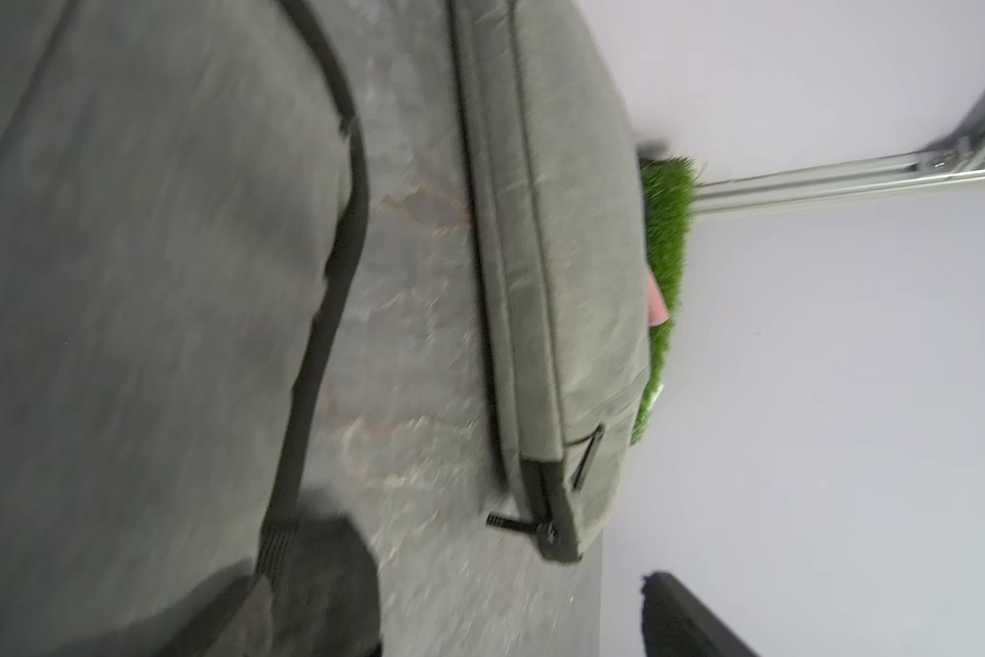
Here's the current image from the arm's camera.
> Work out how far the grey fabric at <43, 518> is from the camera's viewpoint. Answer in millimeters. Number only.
66
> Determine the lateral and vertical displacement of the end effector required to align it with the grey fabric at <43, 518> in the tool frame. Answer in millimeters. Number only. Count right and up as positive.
-61, +37
